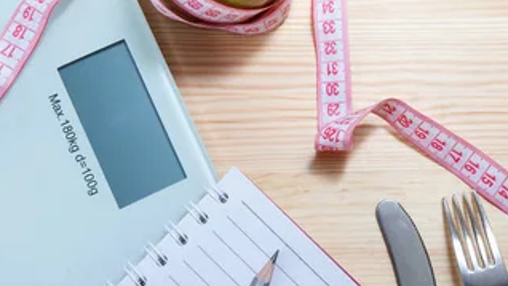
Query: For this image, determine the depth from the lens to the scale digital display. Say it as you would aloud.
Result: sixty-two centimetres
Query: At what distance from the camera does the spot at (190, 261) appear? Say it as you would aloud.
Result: sixty-two centimetres
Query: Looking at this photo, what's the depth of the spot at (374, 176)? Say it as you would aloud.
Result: sixty-five centimetres
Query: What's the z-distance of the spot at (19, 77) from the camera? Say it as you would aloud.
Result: sixty-one centimetres
